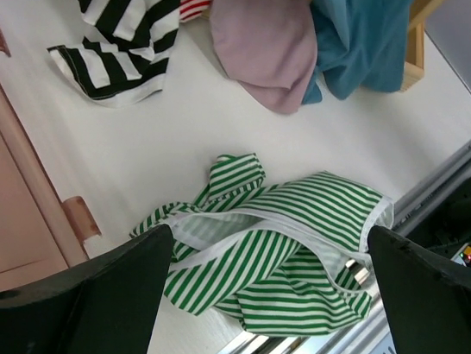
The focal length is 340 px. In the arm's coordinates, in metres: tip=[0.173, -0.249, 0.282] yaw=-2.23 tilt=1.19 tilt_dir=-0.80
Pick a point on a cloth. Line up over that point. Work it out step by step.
Cloth: pixel (261, 19)
Where the gripper would land: (208, 267)
Offset right in the image ~ 0.050 m
Offset up in the image ~ 0.329 m
Image right, in the arm's axes = (cos(yaw), sin(yaw)) = (cos(-2.23), sin(-2.23)) = (-0.612, -0.790)
Image up, in the arm's axes = (-sin(yaw), cos(yaw)) = (0.790, -0.612)
Move = offset right * image right + offset up * image up = 0.050 * (-0.612, -0.790) + 0.329 * (0.790, -0.612) = (0.229, -0.241) m
Goal = tip + move = (0.173, -0.249) + (0.229, -0.241) = (0.402, -0.490) m
Distance to move = sqrt(0.229**2 + (-0.241)**2) = 0.332 m
Already lined up (within 0.02 m)? 0.332 >= 0.02, so no
